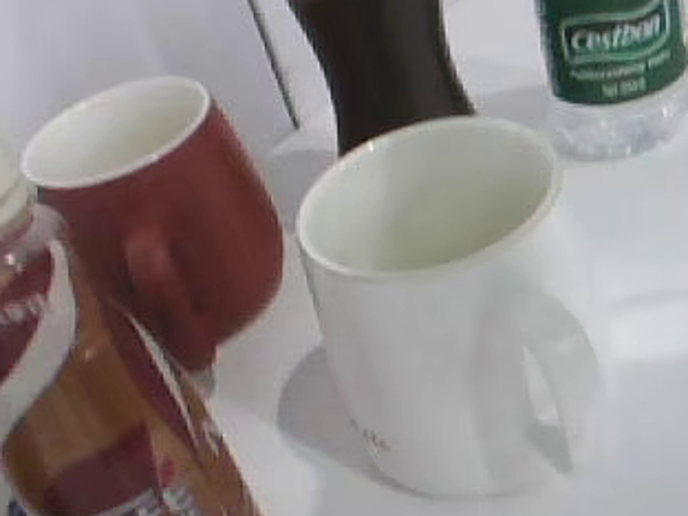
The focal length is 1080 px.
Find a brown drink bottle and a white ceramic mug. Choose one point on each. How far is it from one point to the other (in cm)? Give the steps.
Brown drink bottle: at (78, 444), depth ~ 27.6 cm
White ceramic mug: at (439, 301), depth ~ 29.3 cm
Offset in the image plane ~ 10.0 cm
Depth offset = 29.3 - 27.6 = 1.7 cm
Distance = sqrt(offset in the image plane**2 + depth offset**2) = sqrt(10.0**2 + 1.7**2) = 10.1 cm
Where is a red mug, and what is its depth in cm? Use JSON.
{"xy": [153, 201], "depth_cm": 39.8}
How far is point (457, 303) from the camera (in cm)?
29.3
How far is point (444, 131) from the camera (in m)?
0.346
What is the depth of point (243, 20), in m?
0.535
